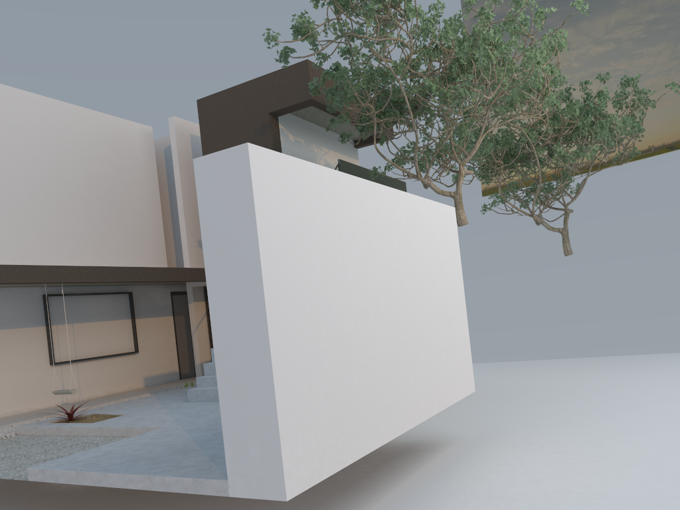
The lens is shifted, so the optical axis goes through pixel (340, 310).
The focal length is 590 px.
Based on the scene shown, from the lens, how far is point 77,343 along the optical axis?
11.2 meters

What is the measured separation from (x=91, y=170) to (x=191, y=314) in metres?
3.55

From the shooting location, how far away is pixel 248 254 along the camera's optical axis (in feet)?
12.7

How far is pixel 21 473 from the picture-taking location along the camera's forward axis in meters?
5.53

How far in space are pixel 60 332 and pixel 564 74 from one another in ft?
57.1

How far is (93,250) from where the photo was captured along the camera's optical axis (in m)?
11.7

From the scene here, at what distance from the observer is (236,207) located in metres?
3.90

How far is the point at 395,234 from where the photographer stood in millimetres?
5766

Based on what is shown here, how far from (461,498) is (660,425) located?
339 centimetres

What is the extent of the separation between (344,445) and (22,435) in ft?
18.0

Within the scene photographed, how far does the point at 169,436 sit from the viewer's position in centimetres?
600

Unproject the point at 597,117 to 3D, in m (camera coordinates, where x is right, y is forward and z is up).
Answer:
(6.15, 13.97, 4.60)

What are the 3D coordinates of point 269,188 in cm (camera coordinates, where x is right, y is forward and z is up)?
(-48, 400, 83)

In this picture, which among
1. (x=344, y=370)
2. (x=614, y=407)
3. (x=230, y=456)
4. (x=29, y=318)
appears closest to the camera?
(x=230, y=456)

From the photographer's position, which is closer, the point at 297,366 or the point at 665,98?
the point at 297,366

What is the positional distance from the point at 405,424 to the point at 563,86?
1778 centimetres

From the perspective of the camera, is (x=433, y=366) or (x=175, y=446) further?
(x=433, y=366)

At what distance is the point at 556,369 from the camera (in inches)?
525

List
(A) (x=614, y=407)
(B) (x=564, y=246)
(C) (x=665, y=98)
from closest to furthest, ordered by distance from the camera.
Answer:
(A) (x=614, y=407), (B) (x=564, y=246), (C) (x=665, y=98)

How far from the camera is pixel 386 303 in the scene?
5428 millimetres

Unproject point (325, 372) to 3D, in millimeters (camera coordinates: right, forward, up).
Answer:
(-107, 4392, -468)

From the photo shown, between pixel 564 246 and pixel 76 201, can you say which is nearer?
pixel 76 201

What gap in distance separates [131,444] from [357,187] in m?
3.33
